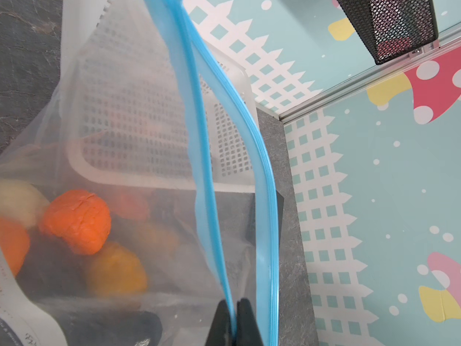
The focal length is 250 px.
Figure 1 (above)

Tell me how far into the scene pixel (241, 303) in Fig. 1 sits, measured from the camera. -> Approx. 3.5 inches.
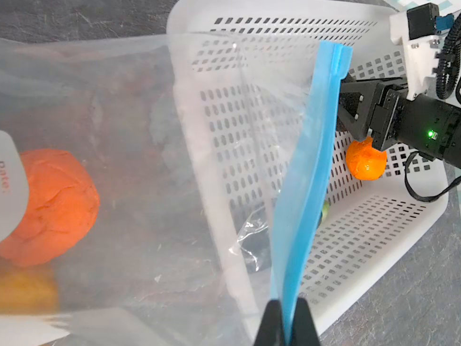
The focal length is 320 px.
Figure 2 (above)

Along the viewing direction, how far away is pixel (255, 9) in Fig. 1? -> Approx. 19.8 inches.
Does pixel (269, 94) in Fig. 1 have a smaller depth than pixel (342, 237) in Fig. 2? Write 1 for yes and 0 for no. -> 0
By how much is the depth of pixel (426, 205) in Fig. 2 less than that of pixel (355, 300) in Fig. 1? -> 11.3 inches.
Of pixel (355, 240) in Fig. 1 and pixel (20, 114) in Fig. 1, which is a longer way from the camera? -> Pixel (355, 240) in Fig. 1.
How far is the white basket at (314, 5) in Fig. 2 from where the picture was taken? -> Approx. 11.5 inches.
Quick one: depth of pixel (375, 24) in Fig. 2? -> Approx. 14.8 inches.
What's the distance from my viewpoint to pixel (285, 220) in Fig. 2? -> Approx. 4.4 inches.
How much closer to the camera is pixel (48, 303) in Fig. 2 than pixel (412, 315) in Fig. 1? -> 13.9 inches.
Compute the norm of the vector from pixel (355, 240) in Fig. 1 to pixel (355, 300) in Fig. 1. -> Approx. 5.9 inches.
